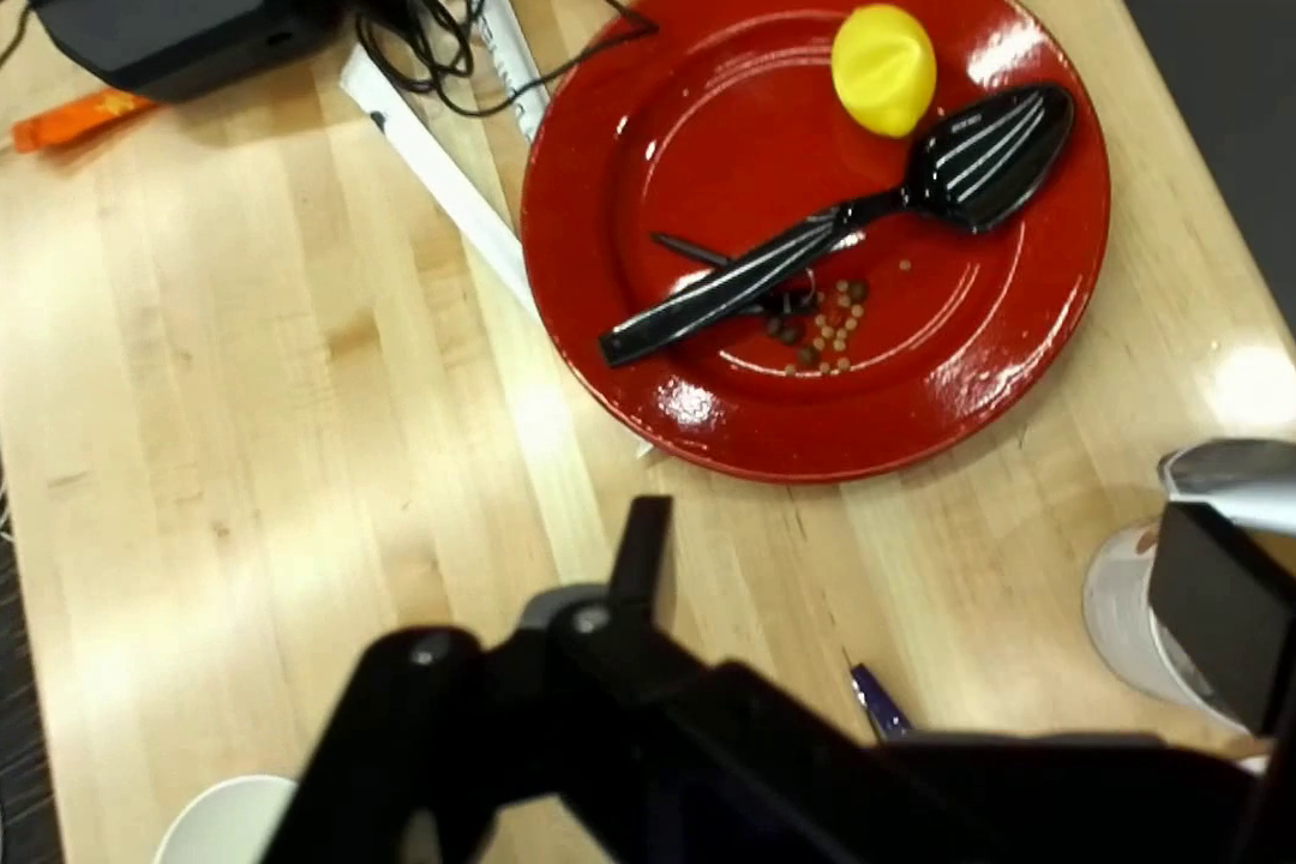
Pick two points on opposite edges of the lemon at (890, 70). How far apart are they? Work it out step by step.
Real size ≈ 4.8 cm
Endpoints: (830, 62), (936, 77)
Size in the image = sqrt((936 - 830)^2 + (77 - 62)^2) = 107 px
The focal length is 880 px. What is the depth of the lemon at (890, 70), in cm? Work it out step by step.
Depth = focal length * real size / size in the image = 880 * 4.8 / 107 = 39.5 cm
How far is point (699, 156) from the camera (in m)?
0.436
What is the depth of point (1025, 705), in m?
0.370
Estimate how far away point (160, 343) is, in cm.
45.0
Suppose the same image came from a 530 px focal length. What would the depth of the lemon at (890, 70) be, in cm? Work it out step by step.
Depth = focal length * real size / size in the image = 530 * 4.8 / 107 = 23.8 cm
